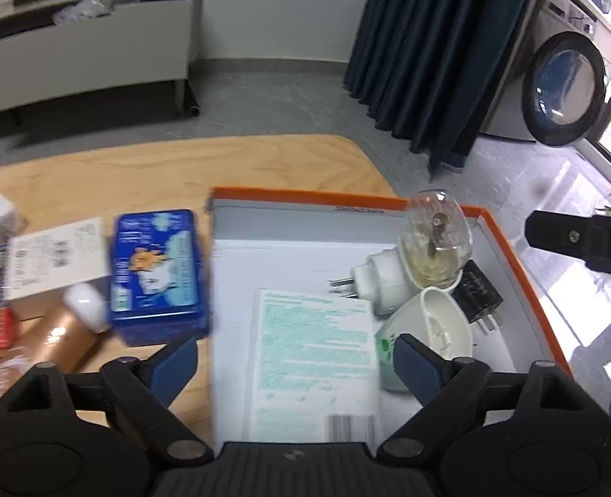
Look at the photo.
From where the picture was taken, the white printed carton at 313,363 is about 18.9cm away.
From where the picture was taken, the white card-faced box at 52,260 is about 20.4cm away.
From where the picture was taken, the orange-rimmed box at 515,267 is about 25.8cm away.
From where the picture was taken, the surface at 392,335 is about 19.9cm away.
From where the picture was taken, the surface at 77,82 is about 77.8cm away.
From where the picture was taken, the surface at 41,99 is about 75.8cm away.
